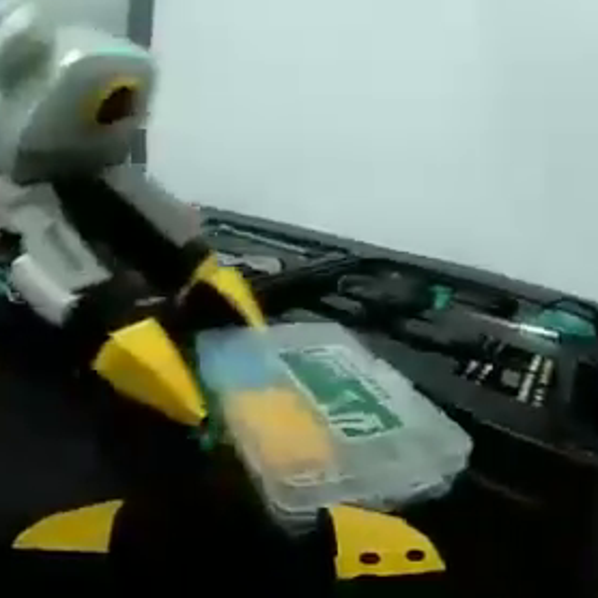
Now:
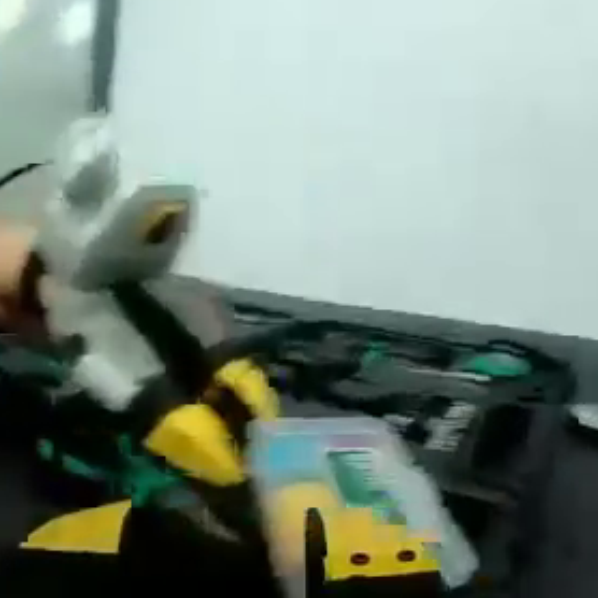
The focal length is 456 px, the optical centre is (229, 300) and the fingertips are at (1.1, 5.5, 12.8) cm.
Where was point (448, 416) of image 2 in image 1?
[529, 368]
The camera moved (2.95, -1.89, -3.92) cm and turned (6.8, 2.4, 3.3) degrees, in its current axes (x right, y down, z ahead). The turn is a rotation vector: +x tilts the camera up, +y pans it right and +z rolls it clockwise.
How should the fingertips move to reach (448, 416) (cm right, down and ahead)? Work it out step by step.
Same point in image 1: (529, 368)
Lens distortion: too large to triangulate
Depth by eye ≈ 28.0 cm
Right of the camera ≈ 15.0 cm
Down from the camera ≈ 7.9 cm
Offset = (right, down, depth) − fingertips = (15.0, 7.9, 28.0) − (1.1, 5.5, 12.8) = (13.9, 2.4, 15.2) cm
Is that point where the fingertips would close? no
